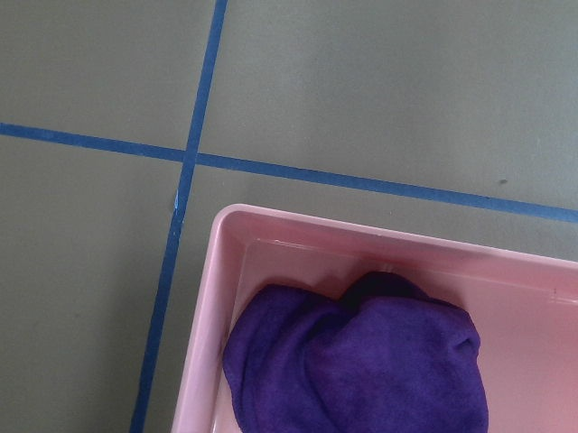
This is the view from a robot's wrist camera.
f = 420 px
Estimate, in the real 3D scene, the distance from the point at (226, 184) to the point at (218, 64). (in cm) 10.6
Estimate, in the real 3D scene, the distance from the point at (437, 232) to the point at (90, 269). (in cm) 28.2
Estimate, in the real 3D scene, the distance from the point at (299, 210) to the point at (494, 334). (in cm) 18.3
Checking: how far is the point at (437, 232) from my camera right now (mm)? 343
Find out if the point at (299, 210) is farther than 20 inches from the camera no
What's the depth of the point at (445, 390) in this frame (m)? 0.291
